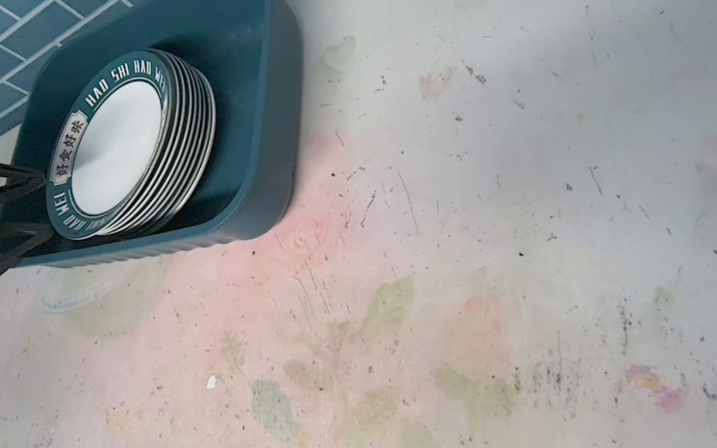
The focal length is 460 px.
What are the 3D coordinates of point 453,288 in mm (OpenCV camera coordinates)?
(62, 41, 313)

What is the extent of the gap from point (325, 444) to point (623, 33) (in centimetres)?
32.7

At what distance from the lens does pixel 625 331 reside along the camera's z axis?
0.265 meters

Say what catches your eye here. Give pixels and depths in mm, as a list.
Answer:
- top plate (116, 148): 441 mm

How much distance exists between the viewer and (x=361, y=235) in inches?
14.00

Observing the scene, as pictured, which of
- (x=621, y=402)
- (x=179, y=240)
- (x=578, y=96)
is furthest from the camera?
(x=179, y=240)

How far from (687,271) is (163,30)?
497mm

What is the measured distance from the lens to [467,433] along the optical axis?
0.285 m

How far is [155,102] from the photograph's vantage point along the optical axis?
0.421 m

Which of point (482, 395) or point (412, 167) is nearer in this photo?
point (482, 395)

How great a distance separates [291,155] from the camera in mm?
386

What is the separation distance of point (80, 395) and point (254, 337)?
0.218 meters

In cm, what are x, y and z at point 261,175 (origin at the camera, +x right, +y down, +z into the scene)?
(-7.1, -3.2, 33.3)

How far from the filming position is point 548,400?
0.892 ft

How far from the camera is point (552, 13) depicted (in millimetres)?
336

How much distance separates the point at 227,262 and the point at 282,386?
0.118 meters

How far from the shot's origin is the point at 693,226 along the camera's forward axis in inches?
10.43

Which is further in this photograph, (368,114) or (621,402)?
(368,114)
